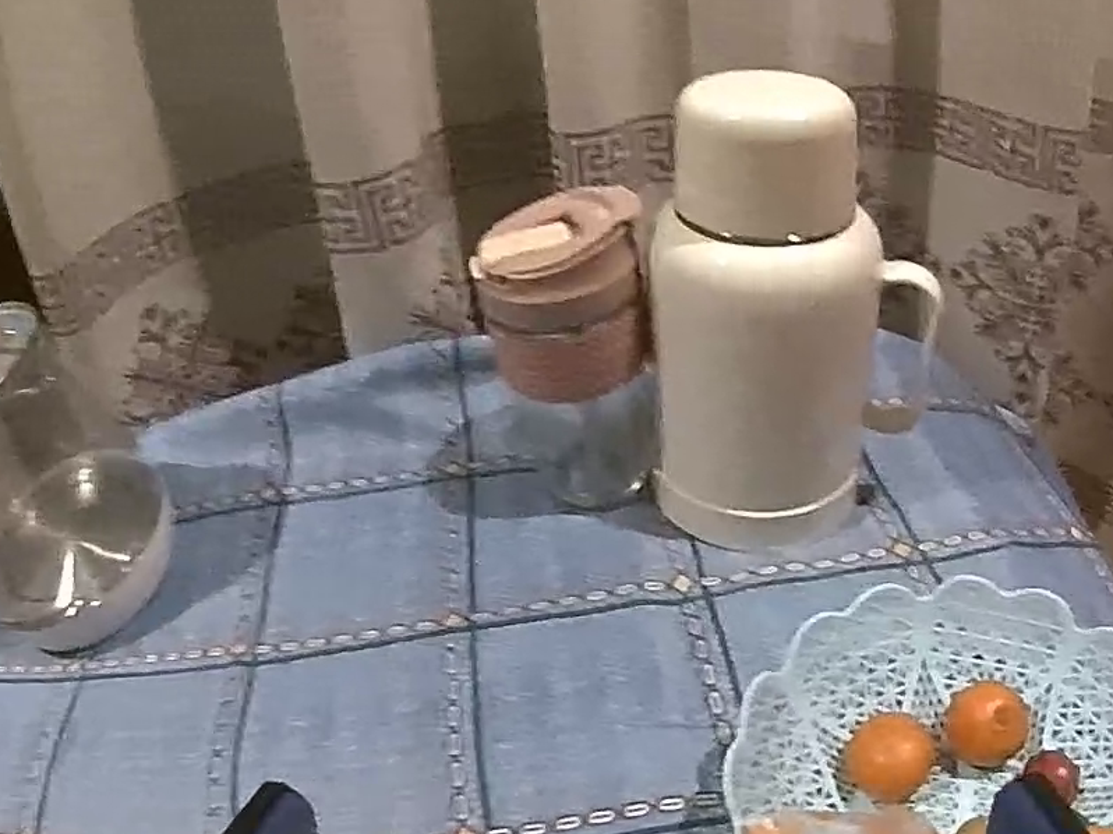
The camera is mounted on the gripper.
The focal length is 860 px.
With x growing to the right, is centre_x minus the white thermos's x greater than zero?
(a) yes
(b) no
(b) no
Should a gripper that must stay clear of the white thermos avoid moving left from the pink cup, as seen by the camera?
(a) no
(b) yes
(a) no
